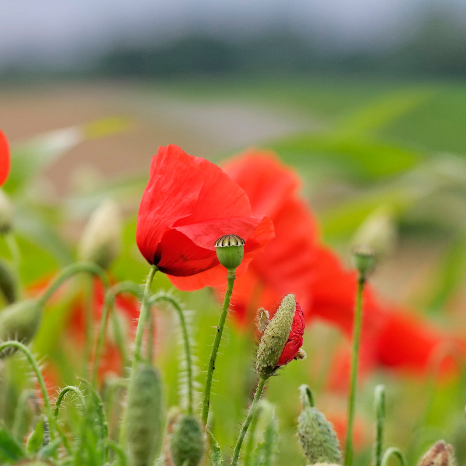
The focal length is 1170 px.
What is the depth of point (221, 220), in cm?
39.2
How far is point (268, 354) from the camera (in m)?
0.37
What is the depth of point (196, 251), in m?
0.39
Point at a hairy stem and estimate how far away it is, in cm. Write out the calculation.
Location: (216, 347)
Endpoints: (202, 424), (232, 269)
Size in pixels = √((232 - 202)² + (424 - 269)²) = 158 px
True size ≈ 5.0 cm
Depth = focal length · true size / size in pixels = 1170 · 5.0 / 158 = 37.0 cm
